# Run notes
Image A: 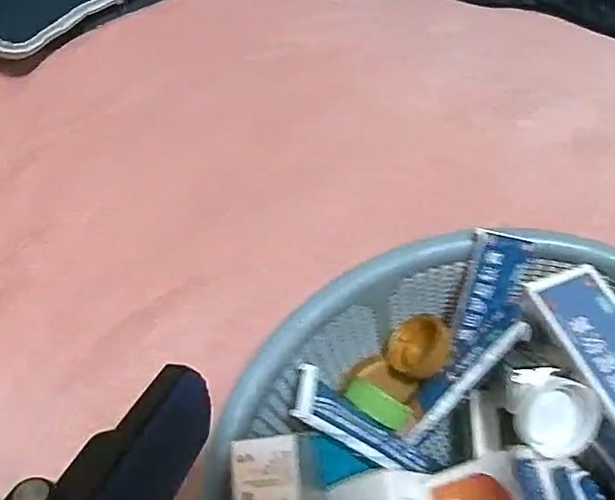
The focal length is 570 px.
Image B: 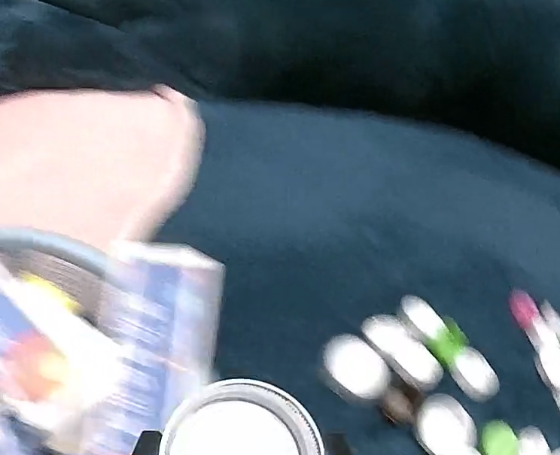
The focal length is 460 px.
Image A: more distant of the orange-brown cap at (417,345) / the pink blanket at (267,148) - The pink blanket.
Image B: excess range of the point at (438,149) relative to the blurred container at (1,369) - 42 cm.
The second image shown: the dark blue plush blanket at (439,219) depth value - 49 cm.
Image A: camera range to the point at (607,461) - 20 cm.
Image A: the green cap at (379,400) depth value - 24 cm.
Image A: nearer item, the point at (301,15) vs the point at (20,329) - The point at (20,329).
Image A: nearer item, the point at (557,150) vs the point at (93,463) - The point at (93,463).
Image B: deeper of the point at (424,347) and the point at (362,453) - The point at (424,347).
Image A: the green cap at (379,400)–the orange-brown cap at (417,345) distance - 3 cm.
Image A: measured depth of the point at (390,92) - 42 cm.
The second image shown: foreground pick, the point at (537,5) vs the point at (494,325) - The point at (494,325).
